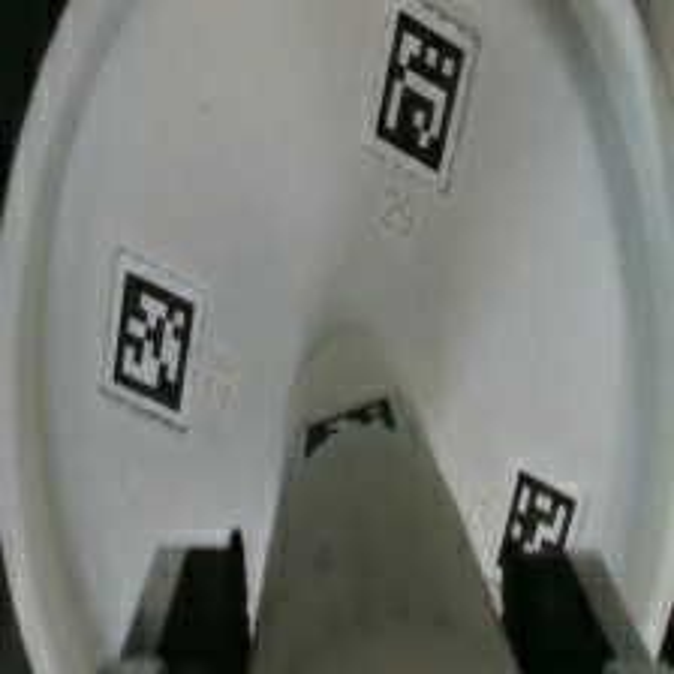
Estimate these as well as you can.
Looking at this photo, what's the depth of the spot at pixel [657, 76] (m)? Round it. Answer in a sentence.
Relative to the camera, the spot at pixel [657, 76] sits at a depth of 0.13 metres.
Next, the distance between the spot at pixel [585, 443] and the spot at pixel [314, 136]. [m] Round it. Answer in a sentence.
Between the spot at pixel [585, 443] and the spot at pixel [314, 136], the distance is 0.10 metres.
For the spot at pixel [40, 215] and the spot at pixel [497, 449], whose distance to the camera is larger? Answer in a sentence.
For the spot at pixel [40, 215] versus the spot at pixel [497, 449], the deeper object is the spot at pixel [497, 449].
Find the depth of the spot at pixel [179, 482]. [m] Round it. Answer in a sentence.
As far as I can tell, the spot at pixel [179, 482] is 0.15 metres from the camera.
